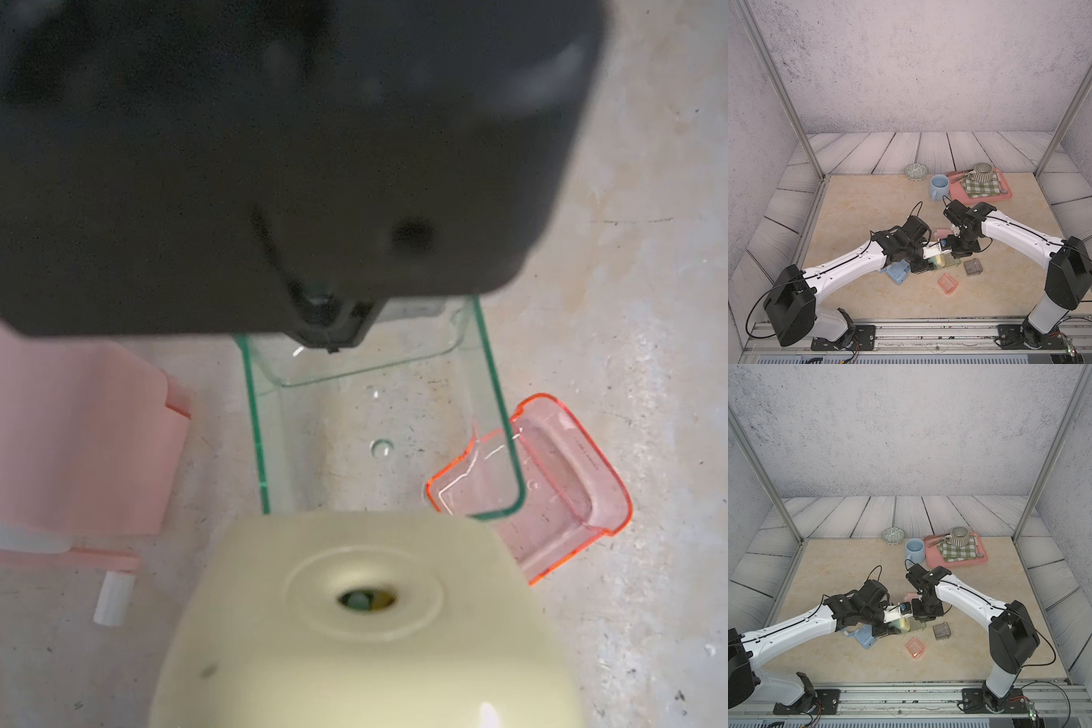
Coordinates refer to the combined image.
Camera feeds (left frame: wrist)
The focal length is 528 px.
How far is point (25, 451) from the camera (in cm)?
16.0
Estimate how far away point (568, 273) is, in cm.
23.5
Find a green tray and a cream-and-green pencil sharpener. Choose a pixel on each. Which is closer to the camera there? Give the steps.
Green tray: pixel (364, 418), depth ≈ 22.9 cm
Cream-and-green pencil sharpener: pixel (364, 661), depth ≈ 5.7 cm
Comparison: 5.7 < 22.9
Answer: cream-and-green pencil sharpener
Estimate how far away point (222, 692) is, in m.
0.06
